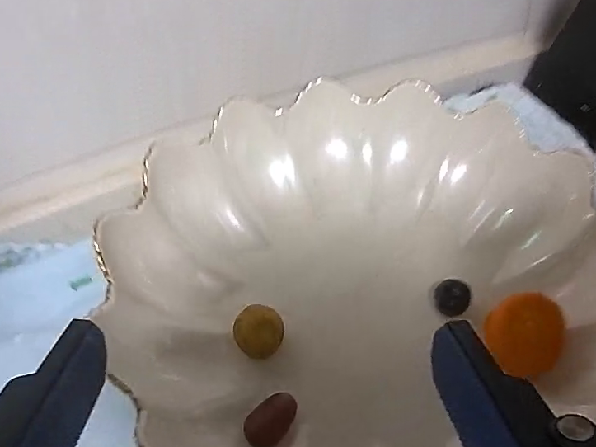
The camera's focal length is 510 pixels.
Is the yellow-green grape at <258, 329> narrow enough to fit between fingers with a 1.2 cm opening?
No

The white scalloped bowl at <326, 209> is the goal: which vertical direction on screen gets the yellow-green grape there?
up

